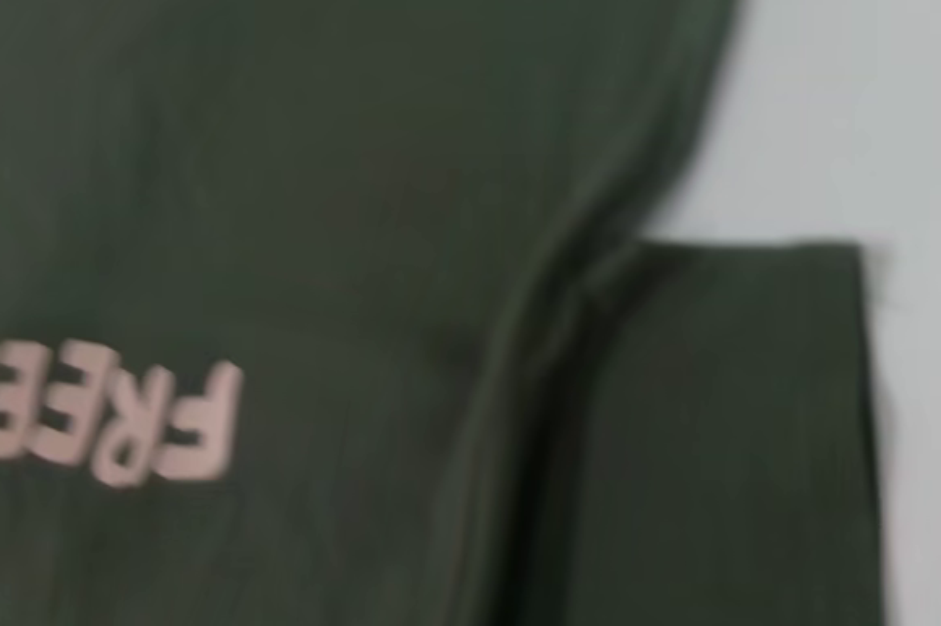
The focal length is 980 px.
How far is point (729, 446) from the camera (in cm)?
30.1
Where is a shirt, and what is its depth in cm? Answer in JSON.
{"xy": [348, 101], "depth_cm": 45.0}
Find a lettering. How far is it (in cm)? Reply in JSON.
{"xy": [99, 415], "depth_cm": 43.2}
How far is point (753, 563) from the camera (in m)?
0.28
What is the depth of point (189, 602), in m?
0.37
